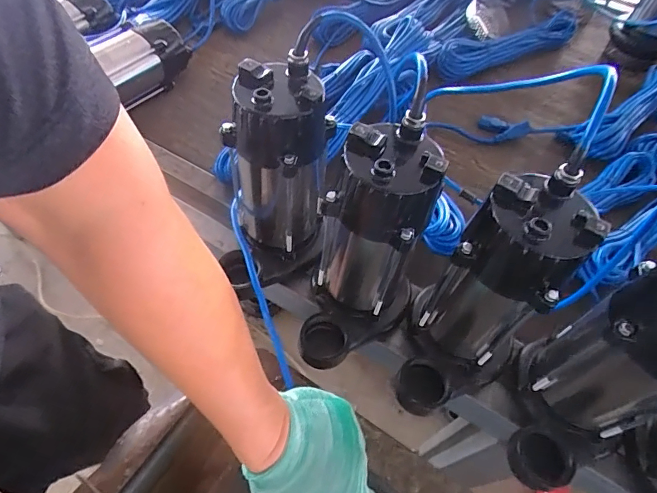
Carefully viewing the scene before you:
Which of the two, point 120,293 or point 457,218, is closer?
point 120,293

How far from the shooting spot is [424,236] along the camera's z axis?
0.532 metres

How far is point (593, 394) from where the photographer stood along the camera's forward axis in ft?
1.302

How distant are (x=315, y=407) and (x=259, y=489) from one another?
0.079 m

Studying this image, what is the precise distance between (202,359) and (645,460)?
0.448 meters

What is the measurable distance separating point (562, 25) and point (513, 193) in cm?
76.8

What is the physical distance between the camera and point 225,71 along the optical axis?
2.504 feet

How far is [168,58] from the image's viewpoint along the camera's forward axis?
2.352ft

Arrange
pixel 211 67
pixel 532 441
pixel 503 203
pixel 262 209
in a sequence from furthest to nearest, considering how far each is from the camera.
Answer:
pixel 211 67
pixel 262 209
pixel 532 441
pixel 503 203

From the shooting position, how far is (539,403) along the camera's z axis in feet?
1.442

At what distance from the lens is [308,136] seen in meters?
0.389

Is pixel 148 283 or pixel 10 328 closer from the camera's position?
pixel 148 283

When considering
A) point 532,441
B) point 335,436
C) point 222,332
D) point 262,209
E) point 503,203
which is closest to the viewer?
point 222,332

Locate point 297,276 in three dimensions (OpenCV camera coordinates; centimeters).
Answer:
(-3.8, 3.8, 52.4)

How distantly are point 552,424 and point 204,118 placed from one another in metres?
0.664

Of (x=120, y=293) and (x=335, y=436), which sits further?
(x=335, y=436)

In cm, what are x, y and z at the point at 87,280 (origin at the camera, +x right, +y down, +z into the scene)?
(-13.3, 1.9, 23.4)

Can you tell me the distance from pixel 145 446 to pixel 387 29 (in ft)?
2.438

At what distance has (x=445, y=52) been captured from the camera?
79.0 centimetres

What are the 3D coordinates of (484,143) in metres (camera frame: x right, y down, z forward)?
(0.264, -0.174, 0.716)

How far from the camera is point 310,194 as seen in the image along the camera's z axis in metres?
0.507

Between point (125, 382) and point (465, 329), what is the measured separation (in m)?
0.540

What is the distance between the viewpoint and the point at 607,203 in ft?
2.020
